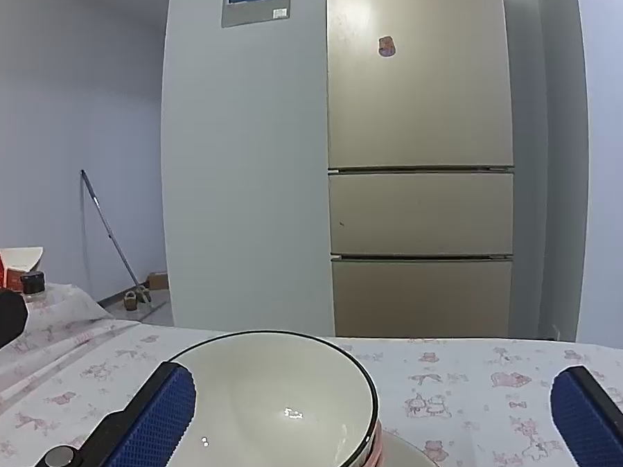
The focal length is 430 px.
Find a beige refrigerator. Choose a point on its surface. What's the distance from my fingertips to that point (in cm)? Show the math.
Where the fingertips would meet: at (373, 361), depth ≈ 12.9 cm
Beige refrigerator: at (419, 64), depth ≈ 111.0 cm
Ahead = object depth − fingertip depth = 111.0 − 12.9 = 98.1 cm
Right of the fingertips ≈ 13.8 cm
Down from the fingertips ≈ -54.0 cm
Total distance = √(ahead² + right² + down²) = √(98.1² + 13.8² + (-54.0)²) = 112.8 cm
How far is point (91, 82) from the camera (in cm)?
253.3
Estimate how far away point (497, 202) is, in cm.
114.5
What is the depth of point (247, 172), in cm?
175.9
